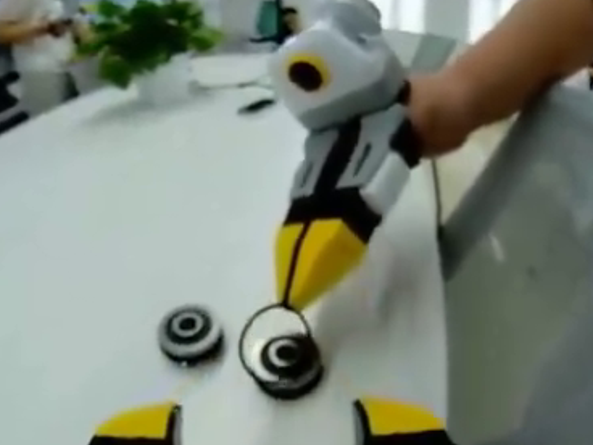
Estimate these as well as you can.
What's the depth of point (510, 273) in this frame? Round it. Roughly 24 cm.
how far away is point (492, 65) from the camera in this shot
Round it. Roughly 22 cm.
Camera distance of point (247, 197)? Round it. Roughly 37 cm.
